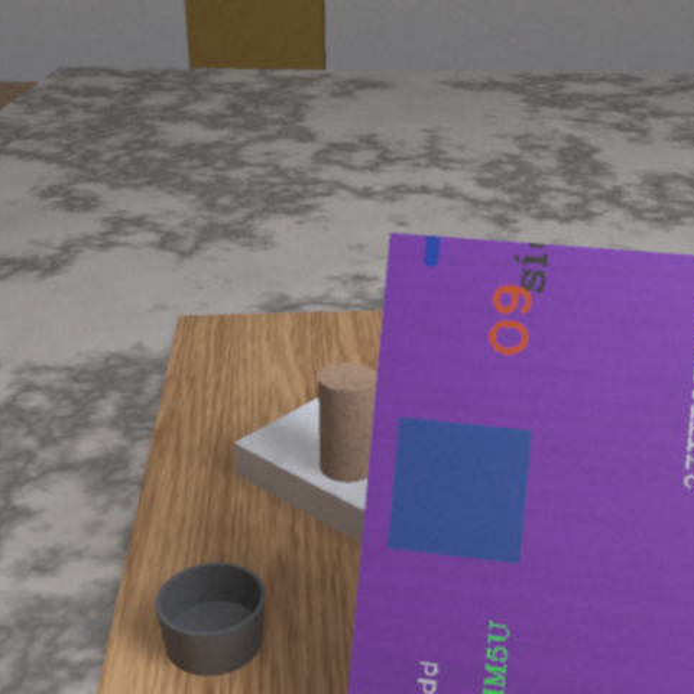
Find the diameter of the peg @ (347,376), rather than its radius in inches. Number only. 0.8
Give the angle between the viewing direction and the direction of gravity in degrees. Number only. 63
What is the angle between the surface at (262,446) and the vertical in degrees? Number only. 89
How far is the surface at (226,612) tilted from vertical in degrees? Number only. 90
